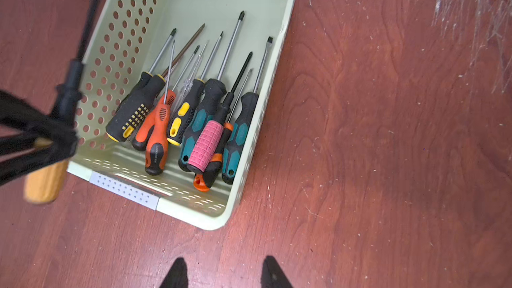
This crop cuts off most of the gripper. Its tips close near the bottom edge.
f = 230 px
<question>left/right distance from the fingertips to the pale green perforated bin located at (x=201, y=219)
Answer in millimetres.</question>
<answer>25mm left</answer>
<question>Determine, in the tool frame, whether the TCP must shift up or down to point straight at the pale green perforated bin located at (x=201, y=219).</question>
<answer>down</answer>
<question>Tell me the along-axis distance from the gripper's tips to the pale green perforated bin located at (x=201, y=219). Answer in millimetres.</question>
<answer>~80mm</answer>
